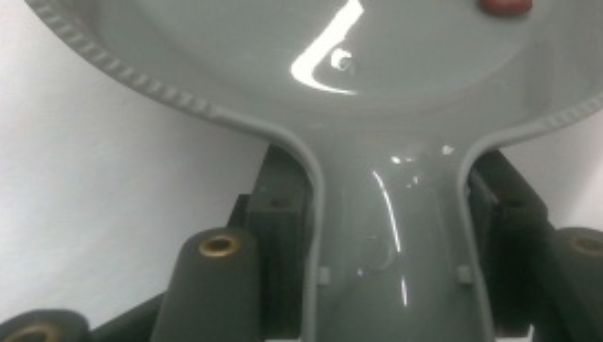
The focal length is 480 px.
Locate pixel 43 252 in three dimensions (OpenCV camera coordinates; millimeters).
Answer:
(-68, 21, 132)

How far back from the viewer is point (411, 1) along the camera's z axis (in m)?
0.119

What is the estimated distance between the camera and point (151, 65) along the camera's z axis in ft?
0.313

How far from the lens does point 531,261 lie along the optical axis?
0.070 metres

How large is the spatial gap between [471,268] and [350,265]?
0.019 m

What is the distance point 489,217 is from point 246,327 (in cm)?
4.1

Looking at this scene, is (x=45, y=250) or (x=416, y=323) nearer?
(x=416, y=323)

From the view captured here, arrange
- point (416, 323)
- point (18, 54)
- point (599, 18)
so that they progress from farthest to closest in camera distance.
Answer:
point (18, 54)
point (599, 18)
point (416, 323)

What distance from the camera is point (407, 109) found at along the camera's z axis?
99 mm

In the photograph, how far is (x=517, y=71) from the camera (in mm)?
112

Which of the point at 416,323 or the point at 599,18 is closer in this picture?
the point at 416,323

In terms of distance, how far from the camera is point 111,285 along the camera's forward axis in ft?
0.423

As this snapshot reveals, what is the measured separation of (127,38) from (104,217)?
60 mm

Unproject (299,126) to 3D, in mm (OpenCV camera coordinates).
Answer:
(0, -9, 92)

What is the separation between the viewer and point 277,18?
0.110 metres

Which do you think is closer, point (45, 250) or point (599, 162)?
point (45, 250)

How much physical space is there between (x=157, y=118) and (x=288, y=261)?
3.70 inches

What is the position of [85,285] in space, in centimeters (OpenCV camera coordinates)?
(-5.5, 2.9, 12.9)

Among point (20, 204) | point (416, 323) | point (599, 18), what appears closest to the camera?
point (416, 323)

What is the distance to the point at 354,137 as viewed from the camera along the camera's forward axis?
3.41 inches

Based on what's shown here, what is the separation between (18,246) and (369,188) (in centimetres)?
10.1

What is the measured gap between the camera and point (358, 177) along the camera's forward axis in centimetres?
8.3
